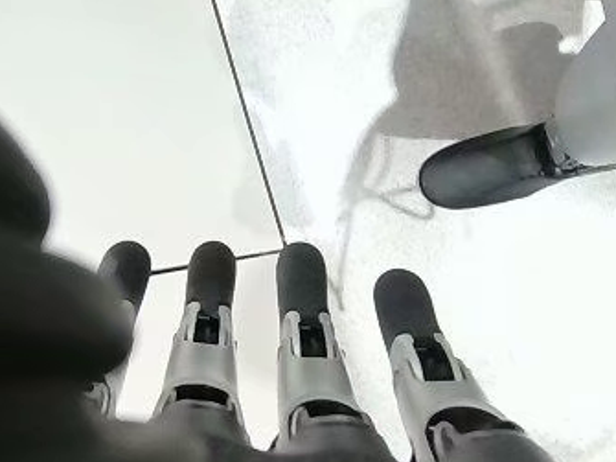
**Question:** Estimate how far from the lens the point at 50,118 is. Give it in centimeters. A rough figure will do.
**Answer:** The camera is 24 cm from the point at 50,118.

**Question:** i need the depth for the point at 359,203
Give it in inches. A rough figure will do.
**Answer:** The depth is 22 in.

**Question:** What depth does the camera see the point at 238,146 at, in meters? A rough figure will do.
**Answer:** 0.49 m.

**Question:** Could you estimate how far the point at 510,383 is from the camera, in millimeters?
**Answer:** The depth is 544 mm.

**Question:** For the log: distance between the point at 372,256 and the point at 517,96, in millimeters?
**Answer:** roughly 193 mm

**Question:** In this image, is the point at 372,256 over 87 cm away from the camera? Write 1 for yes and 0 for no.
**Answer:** 0

